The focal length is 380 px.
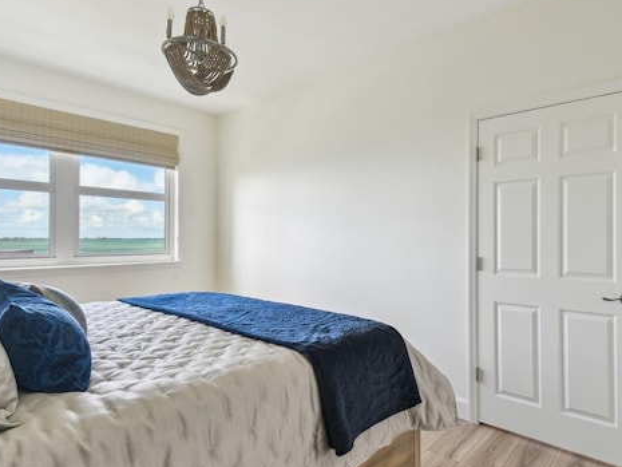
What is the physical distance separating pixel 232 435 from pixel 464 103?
2394 millimetres

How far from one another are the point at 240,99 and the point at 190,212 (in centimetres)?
136

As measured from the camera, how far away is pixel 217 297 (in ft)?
8.63

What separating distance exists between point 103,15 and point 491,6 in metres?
2.51

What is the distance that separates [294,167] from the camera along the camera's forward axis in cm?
370

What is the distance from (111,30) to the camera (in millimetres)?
2799

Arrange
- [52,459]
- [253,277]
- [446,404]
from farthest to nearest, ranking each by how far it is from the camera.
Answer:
[253,277] > [446,404] > [52,459]

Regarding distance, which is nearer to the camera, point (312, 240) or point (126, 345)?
point (126, 345)

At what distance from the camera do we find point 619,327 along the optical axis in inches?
73.8

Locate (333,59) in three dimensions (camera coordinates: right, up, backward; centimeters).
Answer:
(20, 143, -307)

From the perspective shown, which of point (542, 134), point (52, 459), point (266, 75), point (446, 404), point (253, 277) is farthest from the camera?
point (253, 277)

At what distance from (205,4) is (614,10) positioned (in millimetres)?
2373

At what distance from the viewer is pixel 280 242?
12.6 feet

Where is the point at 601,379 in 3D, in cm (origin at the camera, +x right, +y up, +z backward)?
(162, -81, -194)

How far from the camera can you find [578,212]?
2015 mm

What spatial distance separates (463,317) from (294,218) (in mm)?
1841

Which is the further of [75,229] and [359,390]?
[75,229]

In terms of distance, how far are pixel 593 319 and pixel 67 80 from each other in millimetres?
4459

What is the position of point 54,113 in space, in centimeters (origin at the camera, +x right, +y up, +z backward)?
(-220, 104, -349)

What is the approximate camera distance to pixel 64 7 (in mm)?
2539

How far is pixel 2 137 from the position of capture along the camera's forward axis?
10.7ft

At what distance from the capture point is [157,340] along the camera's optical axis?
169 cm

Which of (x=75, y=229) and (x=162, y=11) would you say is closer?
(x=162, y=11)
